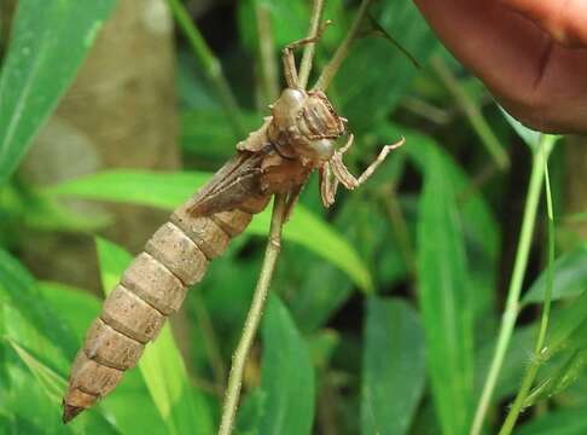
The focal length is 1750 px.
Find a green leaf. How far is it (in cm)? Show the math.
Position in the image: (187, 185)
Opposite edges: (50, 187), (364, 262)
Span in pixels = sqrt((364 - 50)^2 + (262 - 187)^2) = 323 px
Actual span ≈ 4.0 cm
Distance from the camera = focal length * actual span / span in pixels = 1750 * 4.0 / 323 = 21.7 cm
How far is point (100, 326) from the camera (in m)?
0.175
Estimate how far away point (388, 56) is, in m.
0.225
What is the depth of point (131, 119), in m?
0.249
